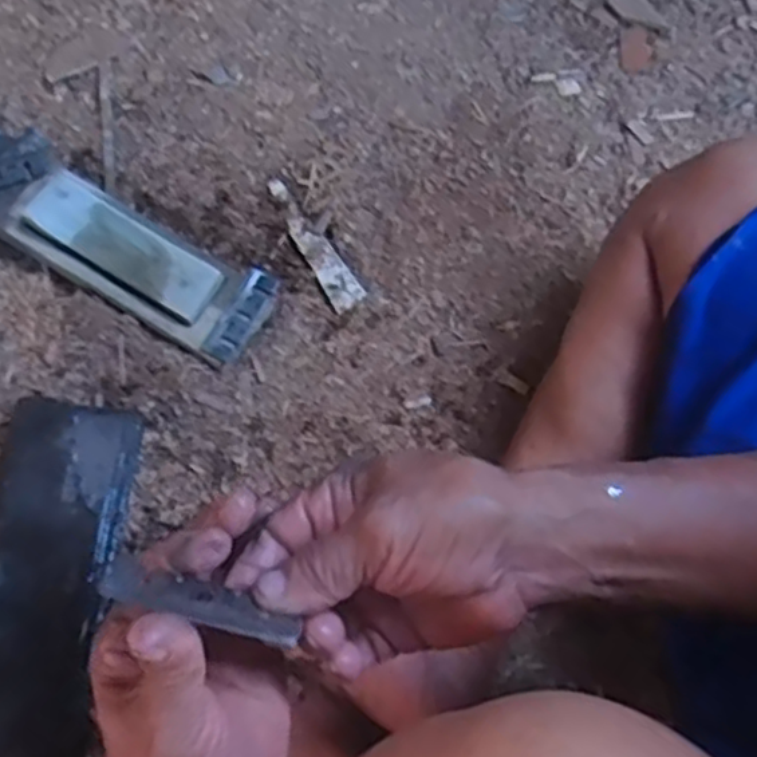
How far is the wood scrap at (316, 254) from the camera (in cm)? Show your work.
Edge pixels: (266, 185), (355, 306)
True size ≈ 13.3 cm
Size in the image = √((355 − 266)² + (306 − 185)²) = 150 px
Focal length ≈ 860 px
Distance = focal length × true size ÷ size in the image = 860 × 13.3 ÷ 150 = 76.3 cm
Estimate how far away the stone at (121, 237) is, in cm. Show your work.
Edge pixels: (36, 191), (209, 301)
True size ≈ 17.2 cm
Size in the image = √((209 − 36)² + (301 − 191)²) = 205 px
Distance = focal length × true size ÷ size in the image = 860 × 17.2 ÷ 205 = 72.2 cm
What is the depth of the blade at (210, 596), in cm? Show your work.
Edge pixels: (105, 571), (299, 640)
True size ≈ 8.4 cm
Size in the image = √((299 − 105)² + (640 − 571)²) = 206 px
Distance = focal length × true size ÷ size in the image = 860 × 8.4 ÷ 206 = 35.1 cm
